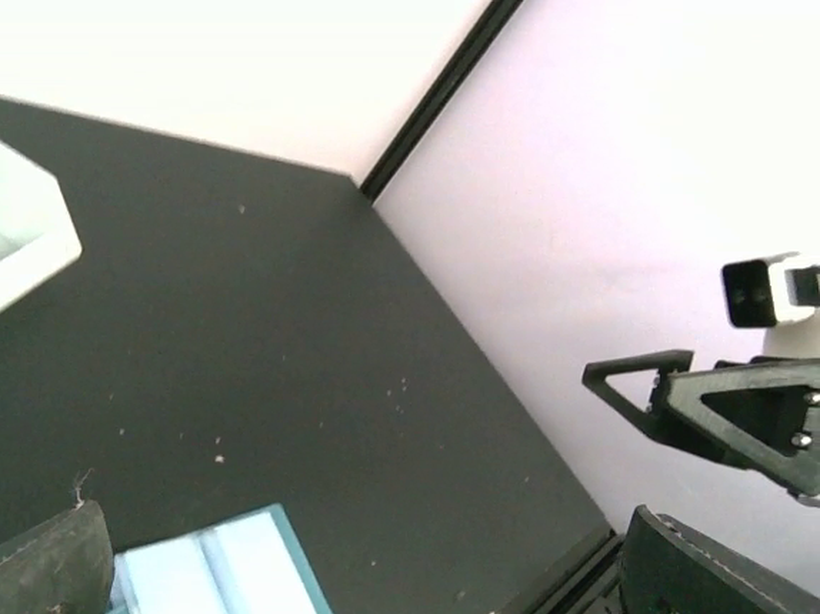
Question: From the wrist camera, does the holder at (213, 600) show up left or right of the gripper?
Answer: left

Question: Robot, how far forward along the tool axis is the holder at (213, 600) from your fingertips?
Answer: 0.190 m

